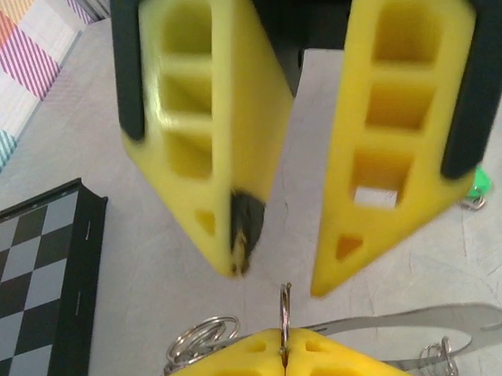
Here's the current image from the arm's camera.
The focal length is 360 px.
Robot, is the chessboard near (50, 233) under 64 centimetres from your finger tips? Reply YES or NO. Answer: YES.
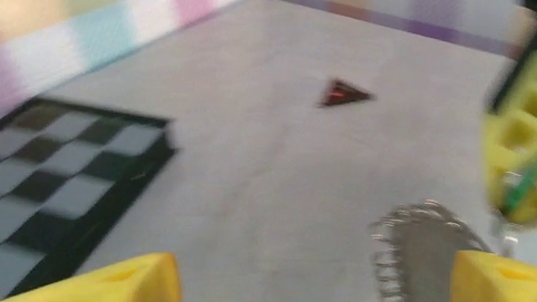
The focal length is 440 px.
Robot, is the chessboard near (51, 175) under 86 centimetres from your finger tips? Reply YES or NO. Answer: YES.
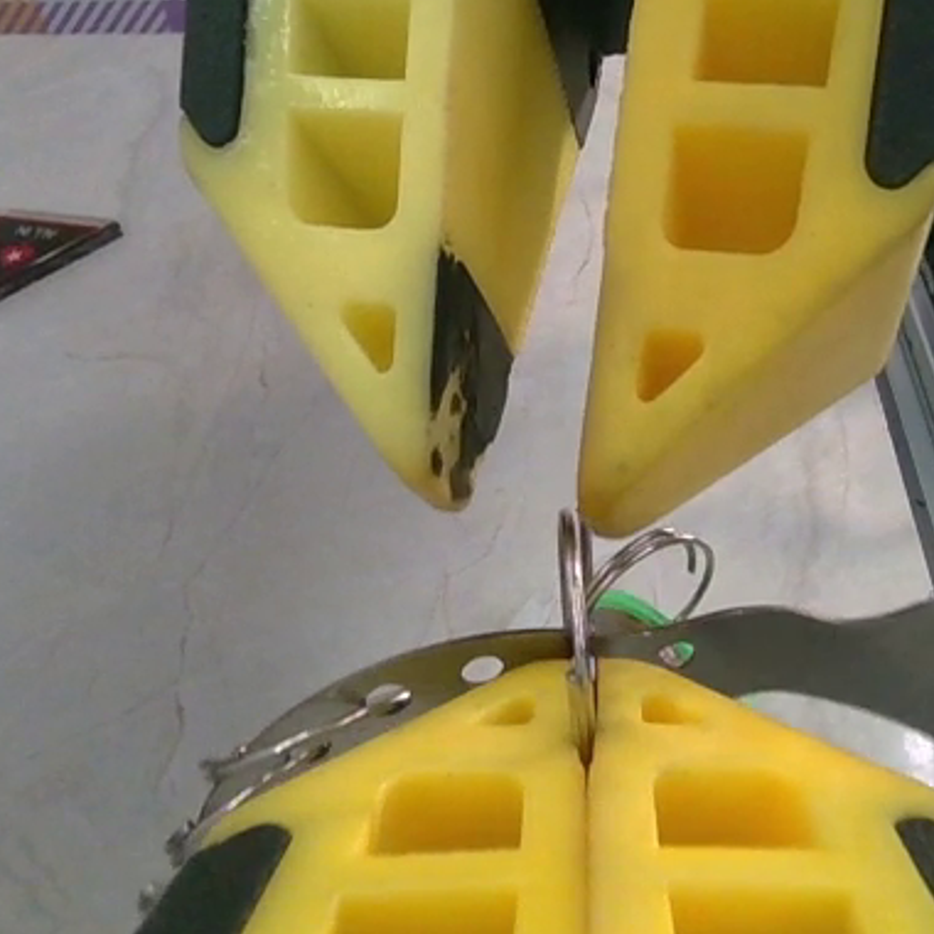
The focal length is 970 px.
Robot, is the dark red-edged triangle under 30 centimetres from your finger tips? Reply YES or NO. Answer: NO.
